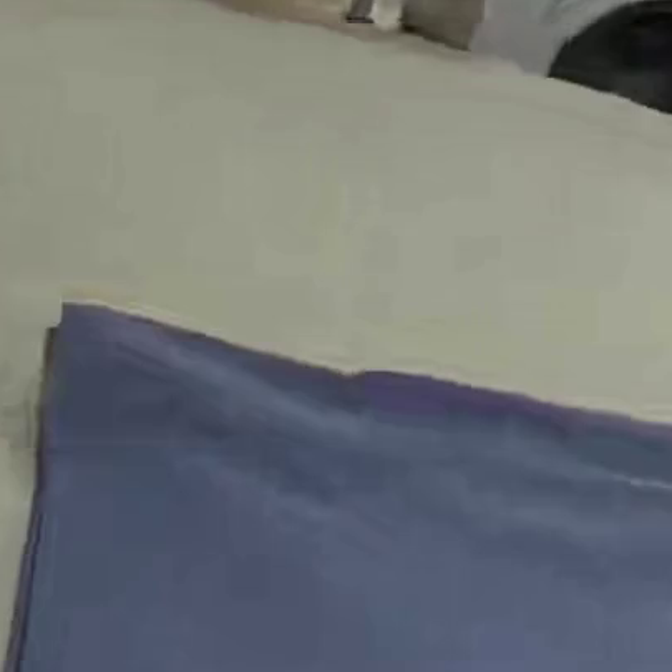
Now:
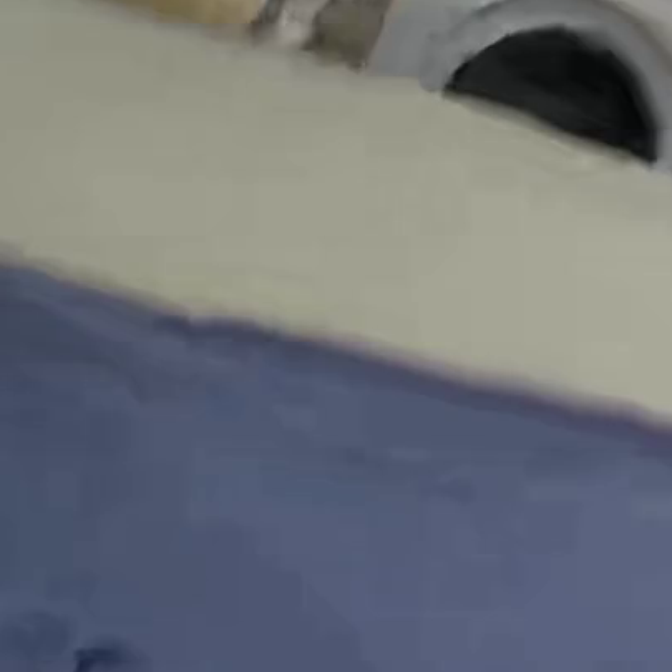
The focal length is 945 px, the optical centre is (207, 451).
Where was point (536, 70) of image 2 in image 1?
[642, 45]
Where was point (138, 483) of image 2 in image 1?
[283, 602]
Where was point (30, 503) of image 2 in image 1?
[157, 640]
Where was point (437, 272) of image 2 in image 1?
[585, 291]
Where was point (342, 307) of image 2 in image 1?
[490, 344]
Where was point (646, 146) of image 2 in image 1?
out of view
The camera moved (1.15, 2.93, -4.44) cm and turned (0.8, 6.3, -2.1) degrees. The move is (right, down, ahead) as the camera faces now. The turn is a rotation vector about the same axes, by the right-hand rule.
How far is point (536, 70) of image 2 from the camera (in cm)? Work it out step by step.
Same point in image 1: (642, 45)
Lens distortion: too large to triangulate
Estimated depth ≈ 119.5 cm
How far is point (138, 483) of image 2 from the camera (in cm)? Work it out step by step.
Same point in image 1: (283, 602)
Lens distortion: small
With the camera's turn undone = (283, 602) rotated by (-0.8, -6.3, 2.1) degrees = (173, 616)
Parallax in y = 616 - 483 = 133 px
Pixels from centre = 616 - 451 = 165 px
Depth = (focal length × move down - pixels from centre × move ahead) / parallax = (945 × 2.93 - 165 × (-4.44)) / 133 = (2768.85 - (-732.6)) / 133 = 3501.45 / 133 = 26.3 cm
